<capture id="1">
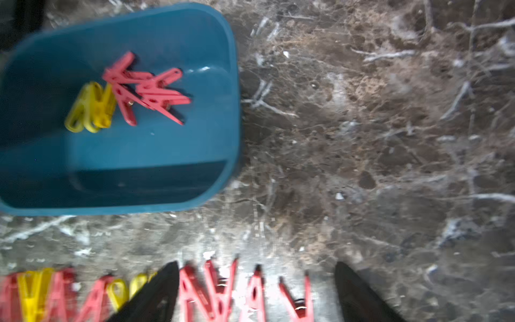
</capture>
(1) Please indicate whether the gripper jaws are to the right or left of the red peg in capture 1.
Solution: Right.
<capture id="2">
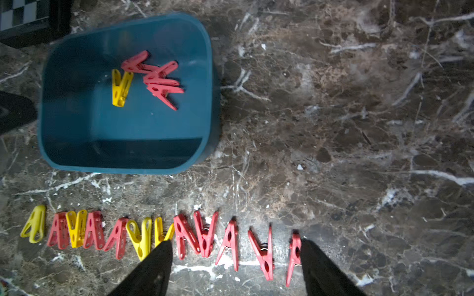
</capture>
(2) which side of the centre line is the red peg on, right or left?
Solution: Left.
